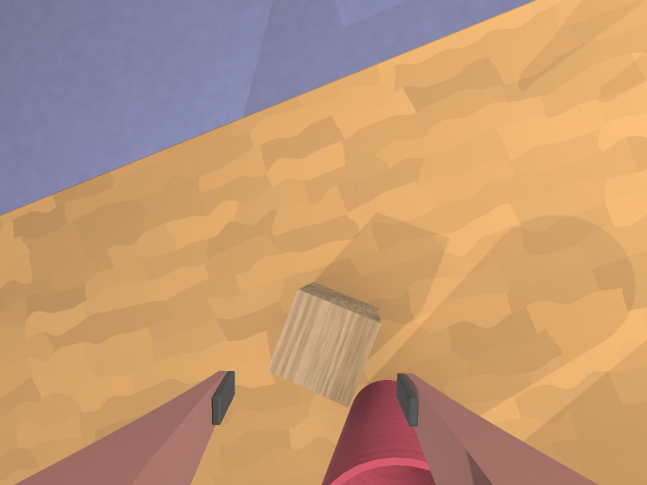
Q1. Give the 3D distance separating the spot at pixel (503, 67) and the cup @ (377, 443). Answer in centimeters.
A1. 26.6 centimeters

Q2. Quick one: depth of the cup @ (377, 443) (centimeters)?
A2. 14.0 centimeters

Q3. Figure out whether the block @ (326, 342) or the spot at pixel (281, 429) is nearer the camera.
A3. the block @ (326, 342)

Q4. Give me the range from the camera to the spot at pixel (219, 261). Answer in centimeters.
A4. 25.9 centimeters

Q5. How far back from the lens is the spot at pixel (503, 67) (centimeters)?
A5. 23.2 centimeters

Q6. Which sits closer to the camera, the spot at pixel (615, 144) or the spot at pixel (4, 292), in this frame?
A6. the spot at pixel (615, 144)

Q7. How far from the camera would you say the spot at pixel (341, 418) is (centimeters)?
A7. 23.9 centimeters

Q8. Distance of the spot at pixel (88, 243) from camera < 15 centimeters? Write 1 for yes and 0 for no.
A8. 0

